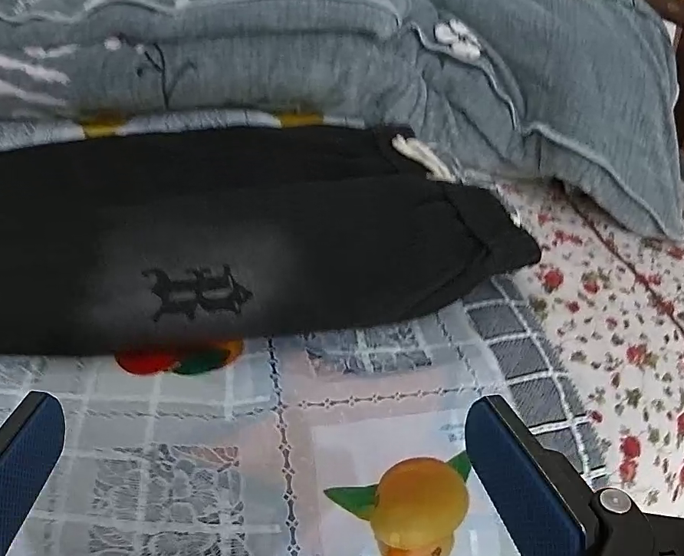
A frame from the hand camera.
Is it the case that the spot at (100, 126) is closer to the camera than the spot at (464, 399)?
Options: No | Yes
No
Am I right that the spot at (50, 198) is closer to the camera than the spot at (604, 446), or not?
Options: No | Yes
No
I want to know how far the spot at (50, 198) is from the spot at (442, 524).
Options: 41.2 centimeters | 58.4 centimeters
41.2 centimeters
Say the depth of the spot at (58, 150).
Options: 44.6 centimeters | 24.3 centimeters
44.6 centimeters
Distance of the spot at (561, 432) from camera < 19 centimeters?
Options: No | Yes
No
